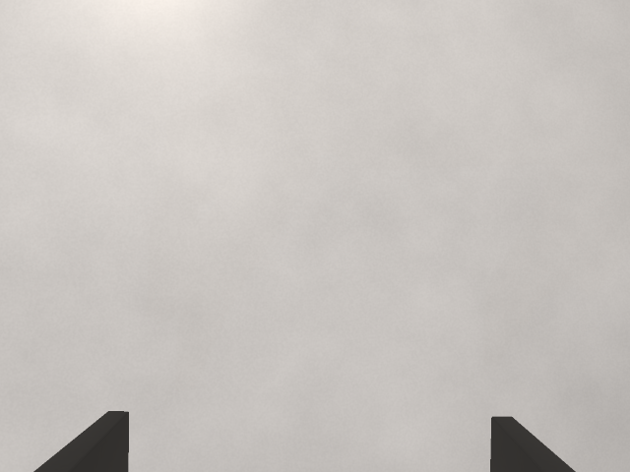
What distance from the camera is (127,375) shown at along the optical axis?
0.15 meters

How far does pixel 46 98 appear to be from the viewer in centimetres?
15.4

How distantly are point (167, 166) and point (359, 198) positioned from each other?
63 millimetres

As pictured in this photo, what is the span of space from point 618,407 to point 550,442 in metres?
0.03

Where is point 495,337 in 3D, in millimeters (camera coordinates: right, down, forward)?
(61, 35, 168)

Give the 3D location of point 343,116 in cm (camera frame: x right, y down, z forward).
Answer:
(0.9, -4.0, 16.5)

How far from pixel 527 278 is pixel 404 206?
0.05 m

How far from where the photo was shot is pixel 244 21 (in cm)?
16.2

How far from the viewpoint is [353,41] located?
0.17 m

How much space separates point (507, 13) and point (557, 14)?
0.02 meters

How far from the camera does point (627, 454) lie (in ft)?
0.56

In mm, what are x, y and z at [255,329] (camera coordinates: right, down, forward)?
(-19, 30, 158)

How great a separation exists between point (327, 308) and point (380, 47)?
8.9 cm

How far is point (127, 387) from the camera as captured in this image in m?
0.15

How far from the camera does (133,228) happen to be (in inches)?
6.11

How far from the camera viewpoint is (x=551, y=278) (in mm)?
171

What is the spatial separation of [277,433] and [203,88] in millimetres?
113

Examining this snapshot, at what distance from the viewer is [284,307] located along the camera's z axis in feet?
0.52
